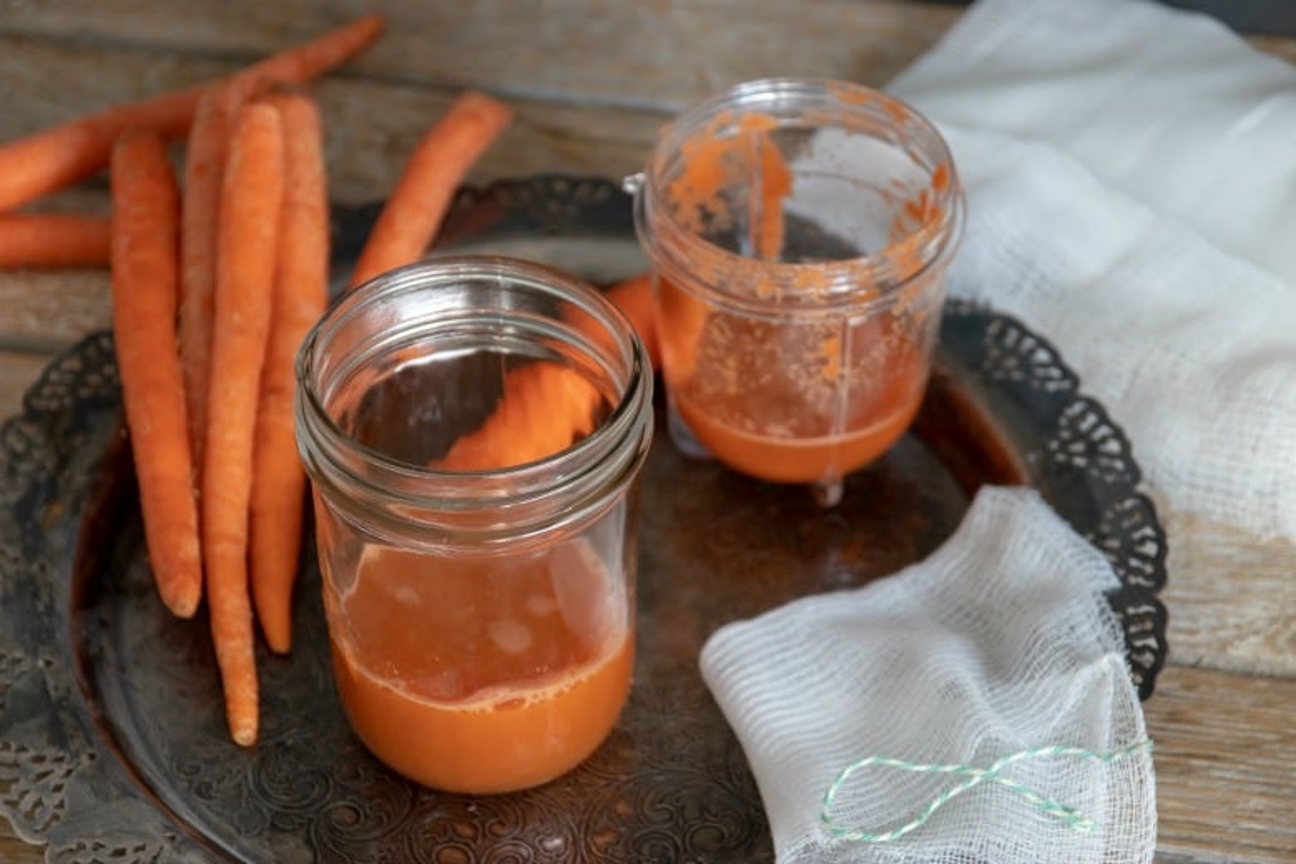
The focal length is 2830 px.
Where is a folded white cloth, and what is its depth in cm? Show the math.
Pixel: (947, 703)
Edge pixels: (728, 716), (1134, 690)
Size in the image = √((1134 − 728)² + (716 − 690)²) = 407 px
Physical size ≈ 10.4 cm
Depth = focal length × physical size / size in the image = 2830 × 10.4 / 407 = 72.3 cm
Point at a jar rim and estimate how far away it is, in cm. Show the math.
Pixel: (476, 484)
Edge pixels: (299, 414), (648, 391)
Size in the image = √((648 − 299)² + (414 − 391)²) = 350 px
Physical size ≈ 8.2 cm
Depth = focal length × physical size / size in the image = 2830 × 8.2 / 350 = 66.3 cm
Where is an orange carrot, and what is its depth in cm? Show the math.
Pixel: (240, 397)
Edge pixels: (230, 731), (250, 103)
Size in the image = √((250 − 230)² + (731 − 103)²) = 628 px
Physical size ≈ 17.3 cm
Depth = focal length × physical size / size in the image = 2830 × 17.3 / 628 = 78.0 cm
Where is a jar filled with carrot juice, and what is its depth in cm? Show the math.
Pixel: (477, 515)
Edge pixels: (467, 256), (487, 790)
Size in the image = √((487 − 467)² + (790 − 256)²) = 534 px
Physical size ≈ 13.1 cm
Depth = focal length × physical size / size in the image = 2830 × 13.1 / 534 = 69.4 cm
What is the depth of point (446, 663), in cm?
68.8
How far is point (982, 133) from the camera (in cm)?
90.9
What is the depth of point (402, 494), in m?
0.655
